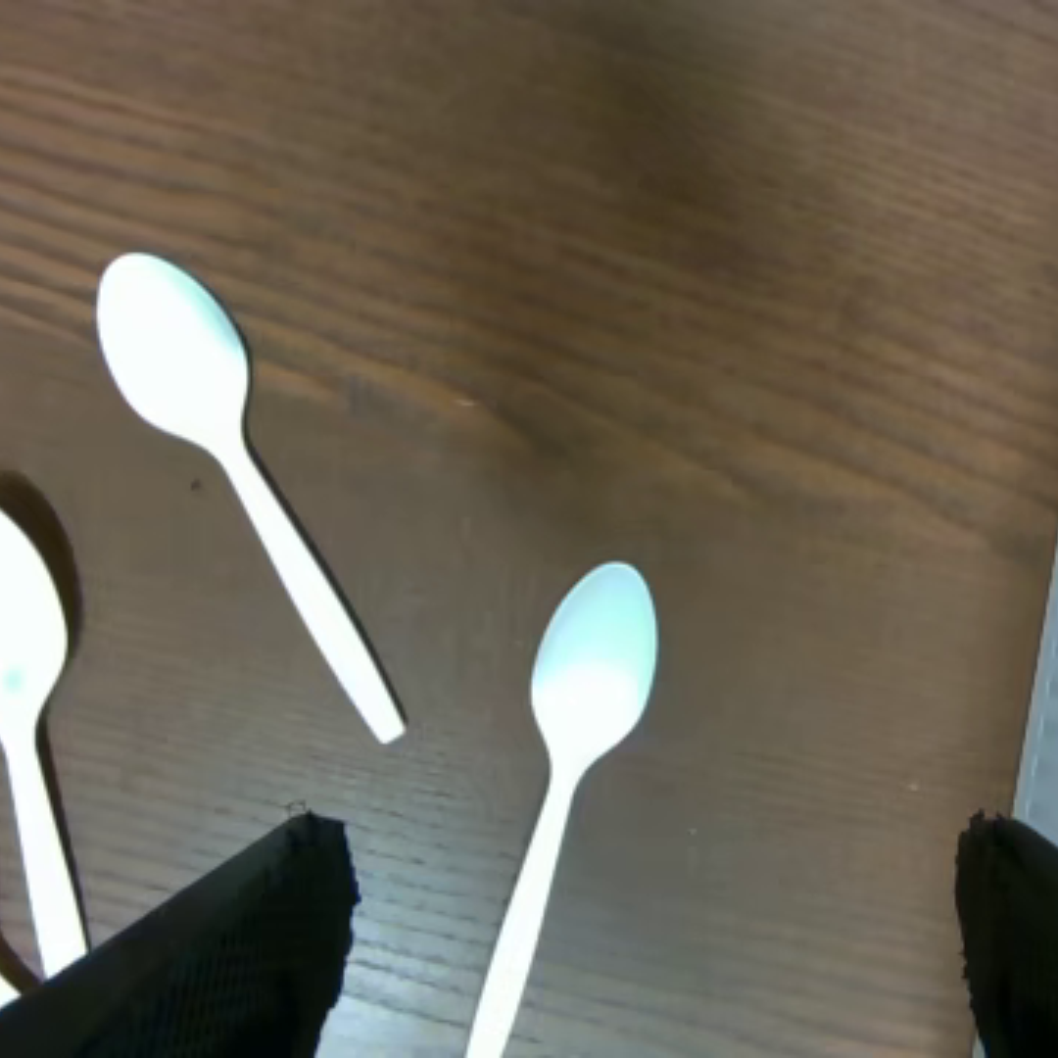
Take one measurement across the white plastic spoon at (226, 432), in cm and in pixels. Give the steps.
True size: about 14.2 cm
Edges: (112, 262), (370, 648)
Size in pixels = sqrt((370 - 112)^2 + (648 - 262)^2) = 464 px
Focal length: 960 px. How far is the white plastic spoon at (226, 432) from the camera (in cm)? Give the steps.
Distance = focal length * true size / size in pixels = 960 * 14.2 / 464 = 29.4 cm
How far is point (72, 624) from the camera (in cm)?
28.2
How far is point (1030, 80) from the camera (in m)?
0.348
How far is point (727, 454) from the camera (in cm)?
31.9
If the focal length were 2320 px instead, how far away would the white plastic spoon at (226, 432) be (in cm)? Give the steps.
Distance = focal length * true size / size in pixels = 2320 * 14.2 / 464 = 71.0 cm
